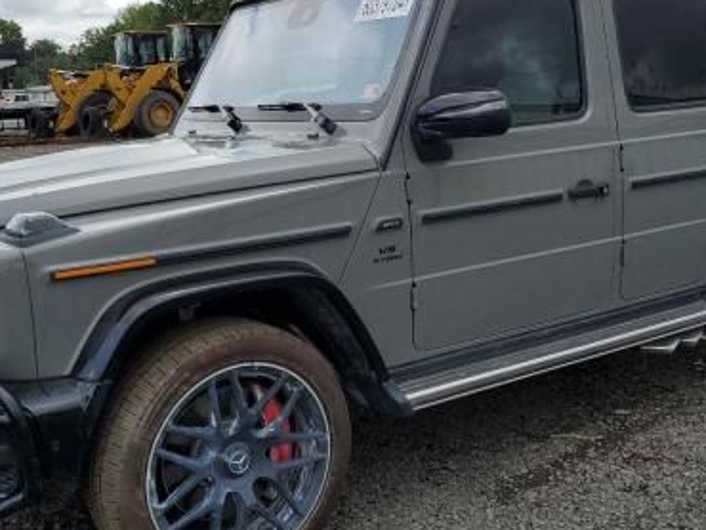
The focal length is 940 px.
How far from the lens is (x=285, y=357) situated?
9.60ft

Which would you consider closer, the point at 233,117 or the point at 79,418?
the point at 79,418

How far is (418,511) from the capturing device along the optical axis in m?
3.45

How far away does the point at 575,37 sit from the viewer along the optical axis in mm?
3707

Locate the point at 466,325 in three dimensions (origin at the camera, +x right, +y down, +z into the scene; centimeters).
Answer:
(42, 22, 345)

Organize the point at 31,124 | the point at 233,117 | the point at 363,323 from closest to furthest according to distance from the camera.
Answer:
the point at 363,323 → the point at 233,117 → the point at 31,124

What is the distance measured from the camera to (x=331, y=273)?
3.07 m

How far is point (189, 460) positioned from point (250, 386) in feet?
0.98

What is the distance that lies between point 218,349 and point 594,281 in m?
1.71

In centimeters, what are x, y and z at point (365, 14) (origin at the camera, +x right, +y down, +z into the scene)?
(5, -94, 353)

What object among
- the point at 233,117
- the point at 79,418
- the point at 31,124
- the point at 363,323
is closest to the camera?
the point at 79,418

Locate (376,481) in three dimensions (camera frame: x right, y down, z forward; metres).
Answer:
(0.09, 0.86, 3.71)

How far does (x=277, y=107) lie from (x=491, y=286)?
1.09 m

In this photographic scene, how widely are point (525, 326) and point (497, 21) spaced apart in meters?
1.16

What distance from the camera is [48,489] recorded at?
8.73 feet

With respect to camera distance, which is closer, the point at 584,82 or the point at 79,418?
the point at 79,418

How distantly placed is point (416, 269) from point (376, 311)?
21 cm

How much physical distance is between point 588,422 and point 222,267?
2.13 meters

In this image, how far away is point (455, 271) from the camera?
3377 mm

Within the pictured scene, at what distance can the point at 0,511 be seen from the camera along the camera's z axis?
2.60 meters

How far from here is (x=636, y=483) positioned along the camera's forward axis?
3.60m

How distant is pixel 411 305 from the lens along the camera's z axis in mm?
3288
